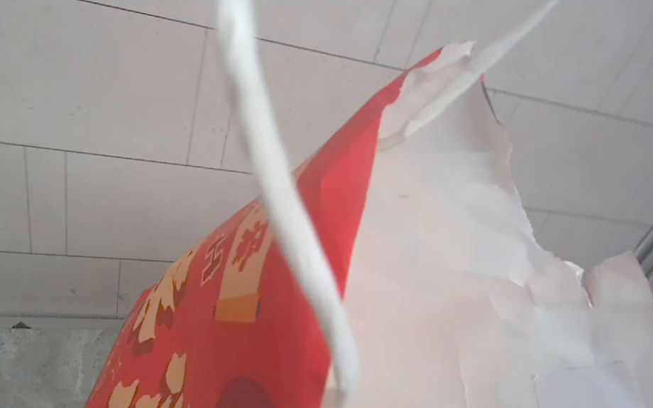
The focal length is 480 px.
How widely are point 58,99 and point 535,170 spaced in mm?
599

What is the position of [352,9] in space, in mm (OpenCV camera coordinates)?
(19, -174, 507)

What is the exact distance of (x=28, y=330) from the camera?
0.496 meters

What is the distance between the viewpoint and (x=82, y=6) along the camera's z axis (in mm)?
413

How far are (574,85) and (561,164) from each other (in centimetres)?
10.6

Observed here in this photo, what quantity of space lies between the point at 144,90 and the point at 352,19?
216 mm

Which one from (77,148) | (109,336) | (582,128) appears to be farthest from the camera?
(582,128)

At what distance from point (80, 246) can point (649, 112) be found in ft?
2.470

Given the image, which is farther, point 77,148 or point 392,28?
point 392,28

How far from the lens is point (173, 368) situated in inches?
5.26

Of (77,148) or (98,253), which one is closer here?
(77,148)

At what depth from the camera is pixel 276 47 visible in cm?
49.5

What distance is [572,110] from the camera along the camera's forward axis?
0.674 metres

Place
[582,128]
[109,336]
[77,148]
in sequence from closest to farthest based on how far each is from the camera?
[77,148] < [109,336] < [582,128]

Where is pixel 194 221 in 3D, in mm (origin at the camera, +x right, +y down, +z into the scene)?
(-162, 22, 555)

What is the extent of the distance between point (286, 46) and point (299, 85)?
40 millimetres

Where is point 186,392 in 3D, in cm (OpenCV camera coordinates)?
(-3.9, 4.9, 12.3)

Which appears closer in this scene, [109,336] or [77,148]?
[77,148]

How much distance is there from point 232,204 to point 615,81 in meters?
0.500

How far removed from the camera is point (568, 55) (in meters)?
0.629

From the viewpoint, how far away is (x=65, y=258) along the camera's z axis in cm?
51.3

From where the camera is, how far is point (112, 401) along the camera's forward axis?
155mm

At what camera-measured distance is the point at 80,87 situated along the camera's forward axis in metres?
0.441
